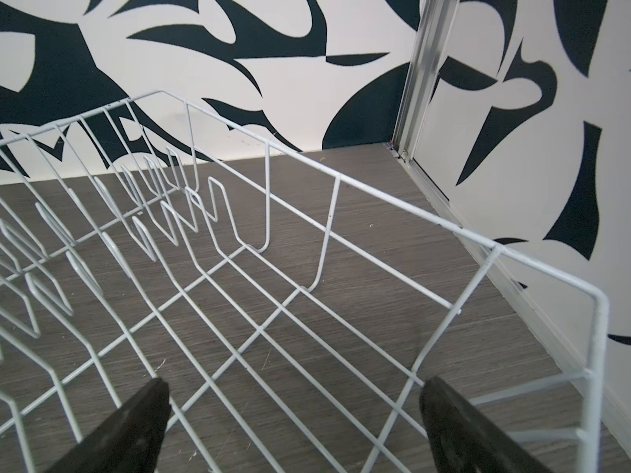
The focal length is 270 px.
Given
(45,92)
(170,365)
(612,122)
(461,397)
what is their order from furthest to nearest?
1. (45,92)
2. (612,122)
3. (170,365)
4. (461,397)

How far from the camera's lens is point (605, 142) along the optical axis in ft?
0.799

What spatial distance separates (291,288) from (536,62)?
0.329 m

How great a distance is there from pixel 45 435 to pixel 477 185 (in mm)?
505

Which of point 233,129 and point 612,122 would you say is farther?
point 233,129

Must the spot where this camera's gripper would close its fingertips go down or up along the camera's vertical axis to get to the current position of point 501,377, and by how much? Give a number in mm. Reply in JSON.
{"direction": "down", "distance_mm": 54}

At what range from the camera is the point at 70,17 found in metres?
0.315

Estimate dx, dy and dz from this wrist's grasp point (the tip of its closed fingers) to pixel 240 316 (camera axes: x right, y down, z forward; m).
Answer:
(-0.064, 0.019, 0.151)

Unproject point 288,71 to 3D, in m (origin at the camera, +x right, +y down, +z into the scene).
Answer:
(-0.045, -0.239, 0.412)

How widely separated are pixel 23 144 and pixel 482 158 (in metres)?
0.675

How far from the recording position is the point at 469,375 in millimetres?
221

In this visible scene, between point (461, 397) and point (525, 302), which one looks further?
point (525, 302)

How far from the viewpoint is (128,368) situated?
209 mm

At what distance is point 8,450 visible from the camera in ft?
0.555

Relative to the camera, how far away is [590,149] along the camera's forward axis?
0.253 metres

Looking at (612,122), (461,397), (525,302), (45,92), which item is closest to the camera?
(461,397)

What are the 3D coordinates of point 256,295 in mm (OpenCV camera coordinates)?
(-60, 56, 261)

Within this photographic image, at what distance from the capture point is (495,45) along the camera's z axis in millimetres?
329

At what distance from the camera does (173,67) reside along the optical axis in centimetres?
37.4

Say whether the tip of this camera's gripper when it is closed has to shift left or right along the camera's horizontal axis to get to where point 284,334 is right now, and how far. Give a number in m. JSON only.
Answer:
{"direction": "left", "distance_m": 0.021}

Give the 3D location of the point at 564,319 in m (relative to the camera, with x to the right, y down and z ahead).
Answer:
(0.255, 0.080, 0.291)

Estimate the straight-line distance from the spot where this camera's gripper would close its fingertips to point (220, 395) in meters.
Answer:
0.138

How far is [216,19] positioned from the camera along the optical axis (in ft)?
1.157

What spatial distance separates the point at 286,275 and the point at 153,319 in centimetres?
13.1

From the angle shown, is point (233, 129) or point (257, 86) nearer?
point (257, 86)

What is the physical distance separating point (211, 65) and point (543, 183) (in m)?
0.441

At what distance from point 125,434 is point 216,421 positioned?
0.155 m
